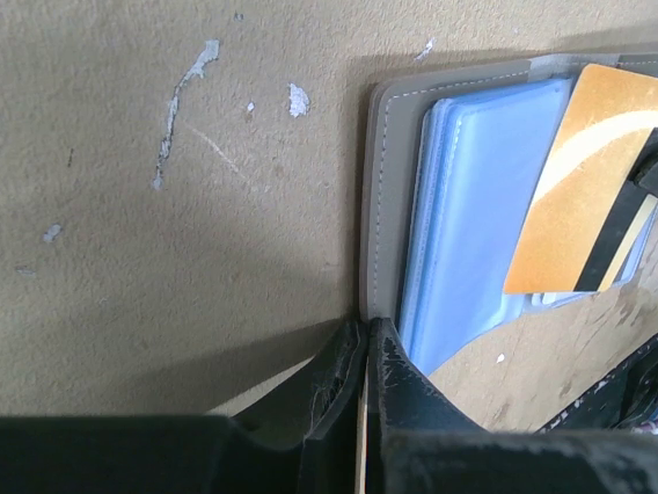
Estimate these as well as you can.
Question: What depth does the camera see the spot at pixel (379,96) at? Answer in cm. Number only.
Answer: 11.7

Question: What depth does the camera see the spot at pixel (184,81) at? Answer in cm. Number only.
Answer: 9.5

Question: What depth does the camera see the spot at pixel (577,280) at? Answer in cm. Number only.
Answer: 18.4

Question: What depth does the camera see the spot at pixel (231,95) at? Answer in cm. Number only.
Answer: 10.1

Question: What depth does the camera see the spot at pixel (328,298) at? Answer in cm. Number only.
Answer: 14.1

Question: What depth does the camera see the spot at pixel (586,332) at? Answer in cm. Number only.
Answer: 27.3

